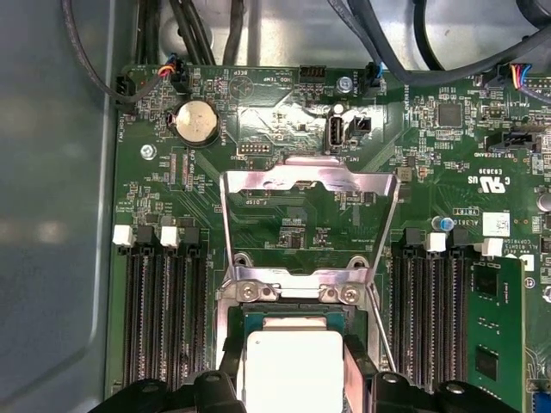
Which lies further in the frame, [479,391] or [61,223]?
[61,223]

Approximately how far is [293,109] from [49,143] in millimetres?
103

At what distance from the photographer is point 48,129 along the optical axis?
0.393 feet

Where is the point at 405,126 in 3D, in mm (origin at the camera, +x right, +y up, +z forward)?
(64, 40, 166)

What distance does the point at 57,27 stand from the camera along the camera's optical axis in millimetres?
123

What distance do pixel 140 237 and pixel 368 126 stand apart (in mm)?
114

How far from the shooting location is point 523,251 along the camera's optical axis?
16.2 cm

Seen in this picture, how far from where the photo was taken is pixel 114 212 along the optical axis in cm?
16.4

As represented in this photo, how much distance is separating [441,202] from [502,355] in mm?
69

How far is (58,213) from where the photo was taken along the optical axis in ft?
0.418

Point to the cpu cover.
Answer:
[310, 178]

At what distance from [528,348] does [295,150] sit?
145mm

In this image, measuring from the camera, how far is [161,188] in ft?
0.539

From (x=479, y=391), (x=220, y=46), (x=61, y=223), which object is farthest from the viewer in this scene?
(x=220, y=46)

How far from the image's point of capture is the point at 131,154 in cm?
16.5

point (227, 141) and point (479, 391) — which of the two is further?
point (227, 141)

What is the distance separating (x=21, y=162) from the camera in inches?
4.21

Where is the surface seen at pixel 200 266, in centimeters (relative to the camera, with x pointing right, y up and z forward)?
(-3.4, -2.6, 16.0)
